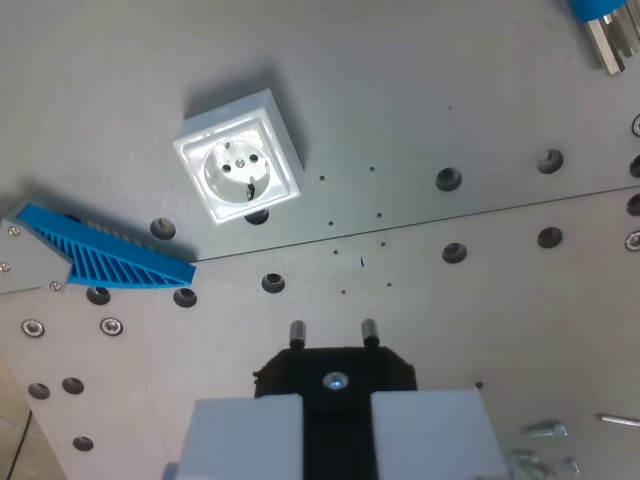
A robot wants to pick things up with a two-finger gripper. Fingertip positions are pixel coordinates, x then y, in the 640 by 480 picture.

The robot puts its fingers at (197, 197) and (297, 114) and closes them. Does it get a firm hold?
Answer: Yes

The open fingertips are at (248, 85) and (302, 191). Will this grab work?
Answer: Yes

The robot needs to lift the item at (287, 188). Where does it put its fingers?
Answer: [[185, 174], [302, 132]]

